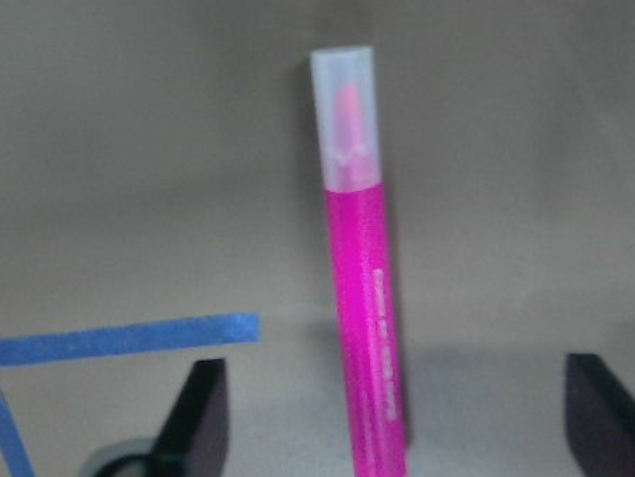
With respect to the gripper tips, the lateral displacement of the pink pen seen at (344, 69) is 1.2 centimetres to the left.
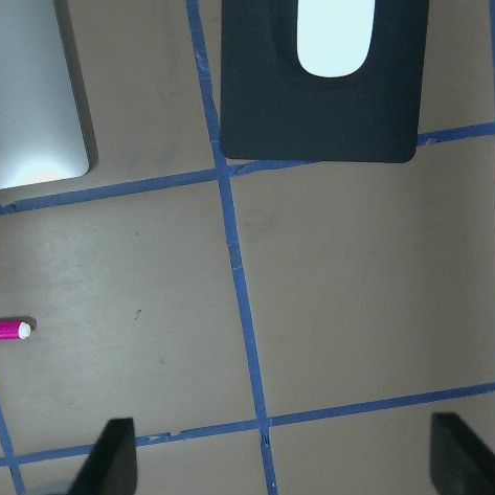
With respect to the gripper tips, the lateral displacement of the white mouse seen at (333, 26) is 5.7 centimetres to the right.
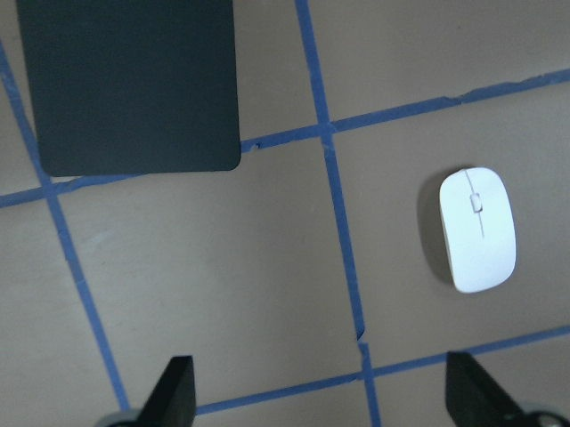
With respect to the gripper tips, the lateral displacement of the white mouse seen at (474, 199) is 14.4 centimetres to the right.
